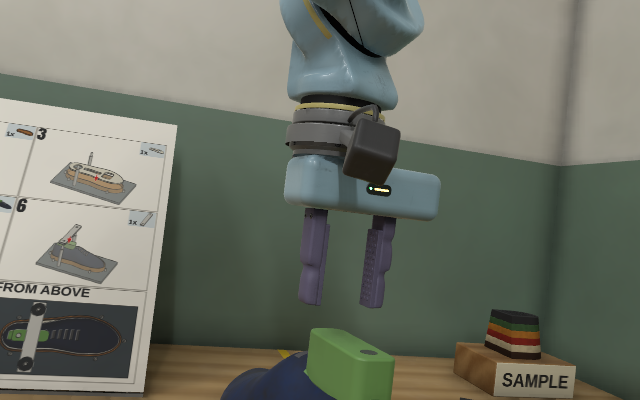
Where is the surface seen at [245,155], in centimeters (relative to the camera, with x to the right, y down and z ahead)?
(-9.7, -5.8, 71.4)

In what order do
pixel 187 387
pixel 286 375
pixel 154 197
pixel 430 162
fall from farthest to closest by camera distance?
pixel 430 162 → pixel 154 197 → pixel 187 387 → pixel 286 375

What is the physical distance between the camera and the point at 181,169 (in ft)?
2.272

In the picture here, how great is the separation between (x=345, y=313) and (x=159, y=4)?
0.469m

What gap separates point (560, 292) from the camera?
0.814m

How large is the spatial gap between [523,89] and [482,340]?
0.381 meters

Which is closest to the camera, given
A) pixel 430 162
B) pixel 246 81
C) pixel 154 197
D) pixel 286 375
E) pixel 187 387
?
pixel 286 375

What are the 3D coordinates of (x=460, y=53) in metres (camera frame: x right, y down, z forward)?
(0.205, -0.214, 0.804)

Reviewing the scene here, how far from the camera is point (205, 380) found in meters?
0.560

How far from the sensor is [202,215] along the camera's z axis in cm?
70.0

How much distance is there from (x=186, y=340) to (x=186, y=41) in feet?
1.241

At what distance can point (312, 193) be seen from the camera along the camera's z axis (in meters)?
0.349

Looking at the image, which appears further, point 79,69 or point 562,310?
point 562,310

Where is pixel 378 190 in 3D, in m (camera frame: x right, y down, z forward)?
(0.039, -0.006, 0.367)

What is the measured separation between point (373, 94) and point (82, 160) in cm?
36.9

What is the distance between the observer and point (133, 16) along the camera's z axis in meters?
0.680

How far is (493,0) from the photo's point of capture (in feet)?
2.686

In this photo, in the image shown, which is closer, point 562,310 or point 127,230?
point 127,230

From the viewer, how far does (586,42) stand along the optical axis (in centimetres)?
83.2

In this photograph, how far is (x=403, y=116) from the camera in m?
0.780

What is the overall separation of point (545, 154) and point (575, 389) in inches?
13.54

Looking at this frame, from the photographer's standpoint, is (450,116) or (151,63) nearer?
(151,63)

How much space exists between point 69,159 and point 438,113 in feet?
1.614
